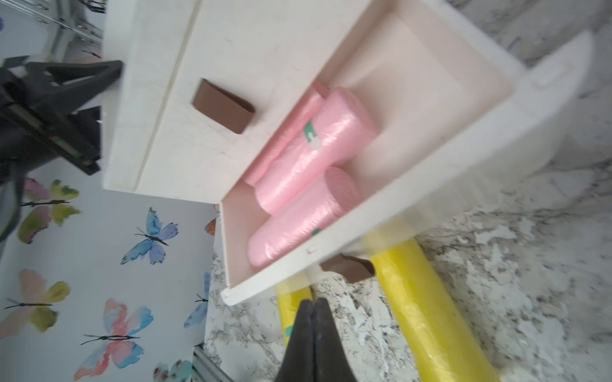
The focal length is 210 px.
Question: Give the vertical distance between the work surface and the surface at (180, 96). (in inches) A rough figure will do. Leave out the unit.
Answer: 9

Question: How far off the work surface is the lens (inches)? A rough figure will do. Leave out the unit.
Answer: 10

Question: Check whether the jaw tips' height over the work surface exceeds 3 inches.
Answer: yes

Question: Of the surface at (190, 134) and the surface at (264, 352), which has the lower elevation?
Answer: surface at (264, 352)

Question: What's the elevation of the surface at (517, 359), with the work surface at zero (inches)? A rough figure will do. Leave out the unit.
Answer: 0

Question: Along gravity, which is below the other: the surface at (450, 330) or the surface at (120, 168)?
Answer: surface at (450, 330)

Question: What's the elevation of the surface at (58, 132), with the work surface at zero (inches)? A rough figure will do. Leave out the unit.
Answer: 12

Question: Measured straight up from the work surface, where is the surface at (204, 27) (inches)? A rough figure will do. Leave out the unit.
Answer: 9

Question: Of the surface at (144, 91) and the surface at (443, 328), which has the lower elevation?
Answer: surface at (443, 328)

